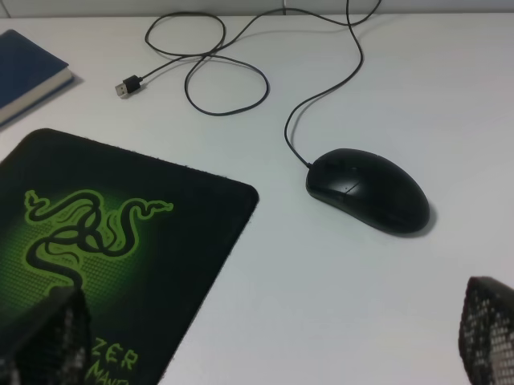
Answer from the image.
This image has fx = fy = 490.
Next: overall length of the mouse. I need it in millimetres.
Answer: 112 mm.
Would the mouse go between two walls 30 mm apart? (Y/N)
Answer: N.
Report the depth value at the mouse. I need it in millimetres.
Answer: 414 mm.
